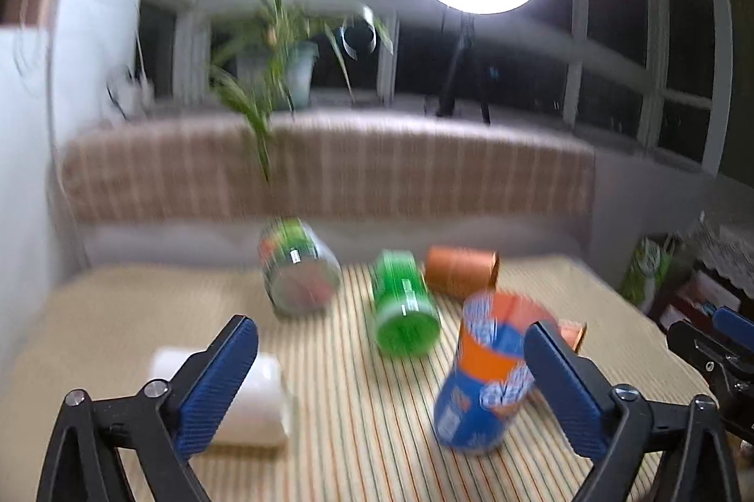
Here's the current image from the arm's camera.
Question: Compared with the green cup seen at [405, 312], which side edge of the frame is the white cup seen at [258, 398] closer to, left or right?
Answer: Left.

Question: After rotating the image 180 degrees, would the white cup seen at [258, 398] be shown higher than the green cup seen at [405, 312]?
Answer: Yes.

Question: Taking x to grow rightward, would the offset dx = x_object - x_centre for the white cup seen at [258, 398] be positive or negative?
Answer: Negative.

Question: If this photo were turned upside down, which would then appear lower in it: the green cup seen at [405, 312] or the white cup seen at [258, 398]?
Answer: The green cup.

